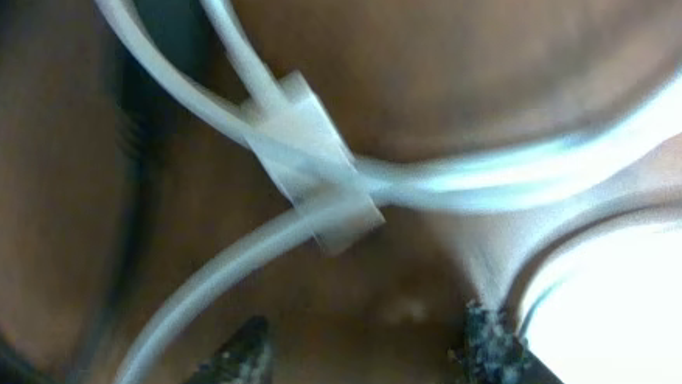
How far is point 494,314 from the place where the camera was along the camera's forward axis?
0.304 ft

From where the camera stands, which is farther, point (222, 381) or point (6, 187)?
point (6, 187)

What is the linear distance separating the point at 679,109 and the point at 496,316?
0.156ft

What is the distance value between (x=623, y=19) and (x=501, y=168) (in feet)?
0.101

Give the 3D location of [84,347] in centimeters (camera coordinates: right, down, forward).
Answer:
(-5.2, 3.1, 10.4)

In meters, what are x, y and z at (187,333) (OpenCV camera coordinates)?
(-0.030, 0.028, 0.101)

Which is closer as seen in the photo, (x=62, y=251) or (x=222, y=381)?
(x=222, y=381)

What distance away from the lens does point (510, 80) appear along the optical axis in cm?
8.3

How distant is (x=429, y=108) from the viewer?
0.281ft

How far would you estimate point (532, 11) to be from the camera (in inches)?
3.17

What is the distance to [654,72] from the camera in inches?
3.17

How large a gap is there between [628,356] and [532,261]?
1.05 inches

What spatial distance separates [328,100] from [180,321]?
0.171 feet

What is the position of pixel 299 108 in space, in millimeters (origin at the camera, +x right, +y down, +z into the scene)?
(-7, -15, 88)

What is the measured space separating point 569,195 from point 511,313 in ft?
0.079

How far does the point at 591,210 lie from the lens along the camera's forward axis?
0.285 ft

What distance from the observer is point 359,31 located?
8.4 centimetres

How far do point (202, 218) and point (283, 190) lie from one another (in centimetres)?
1.6

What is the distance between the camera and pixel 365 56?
85 mm

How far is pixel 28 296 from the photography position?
10.2cm
